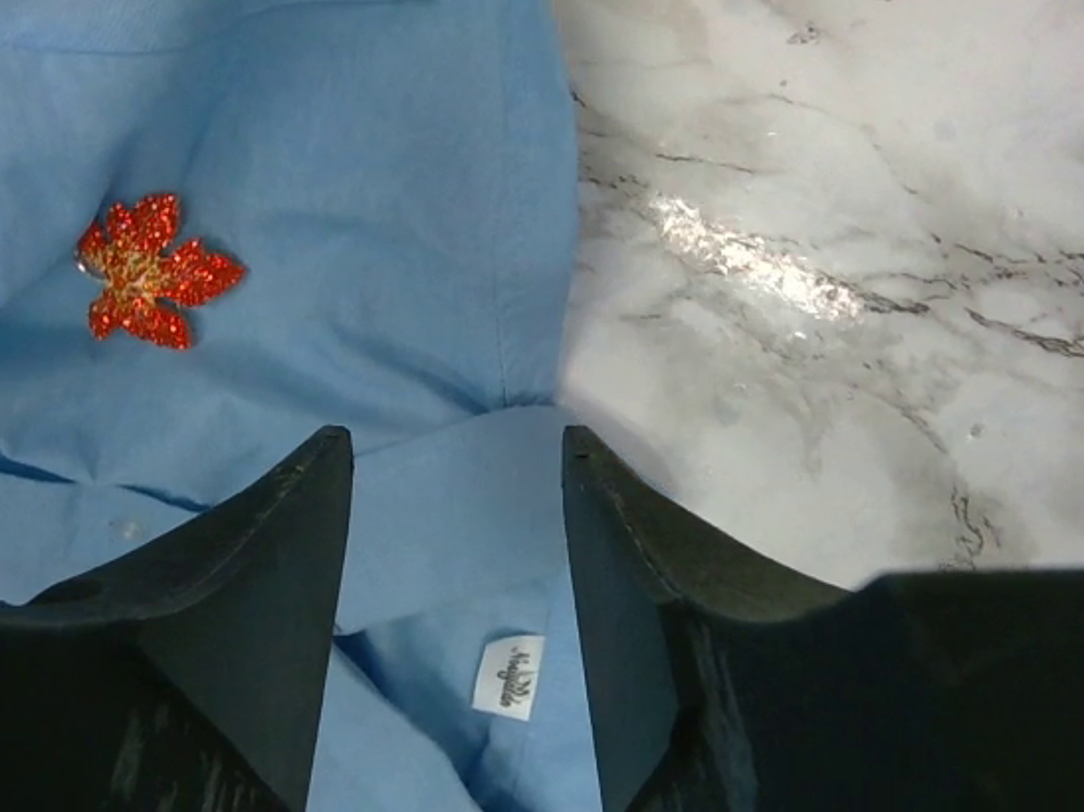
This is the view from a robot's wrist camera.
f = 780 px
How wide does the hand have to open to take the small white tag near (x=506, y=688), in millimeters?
18 millimeters.
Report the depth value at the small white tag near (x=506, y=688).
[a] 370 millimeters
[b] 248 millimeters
[b]
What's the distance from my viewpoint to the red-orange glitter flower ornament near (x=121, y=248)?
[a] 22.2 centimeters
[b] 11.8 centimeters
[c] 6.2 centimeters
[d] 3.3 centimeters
[a]
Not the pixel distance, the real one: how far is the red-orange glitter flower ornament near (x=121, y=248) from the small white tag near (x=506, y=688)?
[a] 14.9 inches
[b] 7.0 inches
[b]
